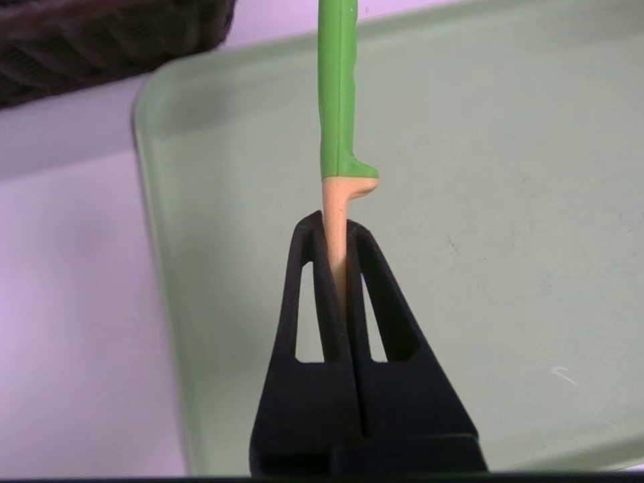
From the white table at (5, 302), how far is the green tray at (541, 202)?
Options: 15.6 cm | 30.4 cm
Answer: 30.4 cm
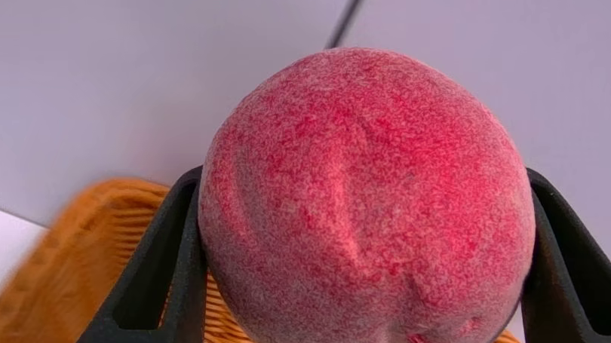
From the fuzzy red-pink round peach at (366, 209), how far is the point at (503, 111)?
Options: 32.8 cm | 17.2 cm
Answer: 17.2 cm
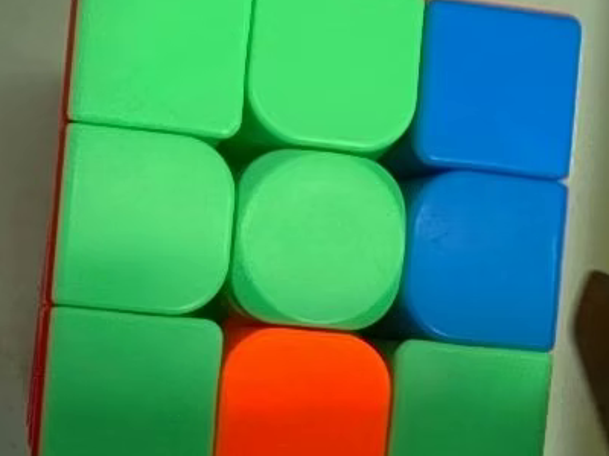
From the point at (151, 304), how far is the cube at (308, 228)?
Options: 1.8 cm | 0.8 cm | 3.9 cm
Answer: 1.8 cm
